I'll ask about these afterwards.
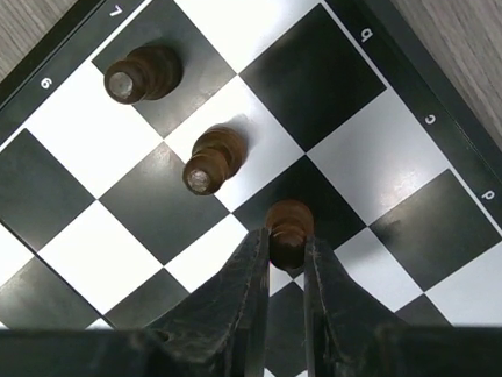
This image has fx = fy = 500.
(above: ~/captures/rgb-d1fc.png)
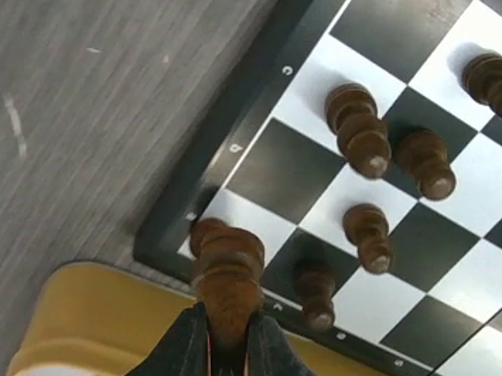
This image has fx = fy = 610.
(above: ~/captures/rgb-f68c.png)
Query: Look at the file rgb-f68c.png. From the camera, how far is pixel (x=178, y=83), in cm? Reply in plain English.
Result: The depth is 21.7cm.
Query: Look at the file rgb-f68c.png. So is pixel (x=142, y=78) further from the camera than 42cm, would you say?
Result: No.
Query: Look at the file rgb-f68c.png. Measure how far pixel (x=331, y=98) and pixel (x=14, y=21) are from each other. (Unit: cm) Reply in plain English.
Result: Approximately 10.7cm.
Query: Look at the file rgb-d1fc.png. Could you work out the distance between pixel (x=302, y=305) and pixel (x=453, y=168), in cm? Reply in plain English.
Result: I get 6.9cm.
